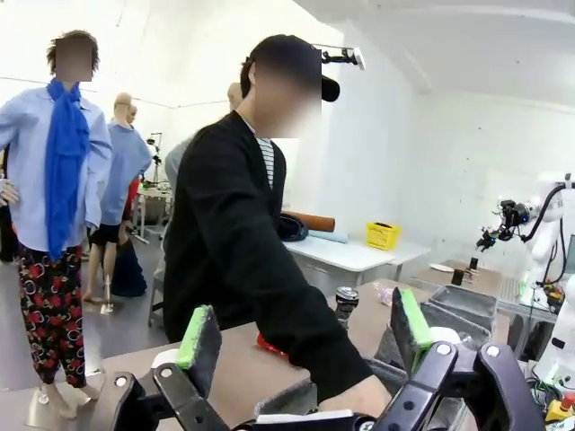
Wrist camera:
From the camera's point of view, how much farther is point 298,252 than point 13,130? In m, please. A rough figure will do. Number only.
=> 0.9
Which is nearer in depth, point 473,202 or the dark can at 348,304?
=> dark can at 348,304
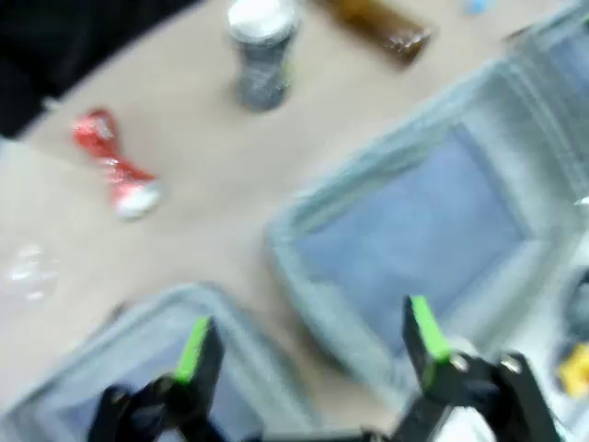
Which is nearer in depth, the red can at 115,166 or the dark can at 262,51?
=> dark can
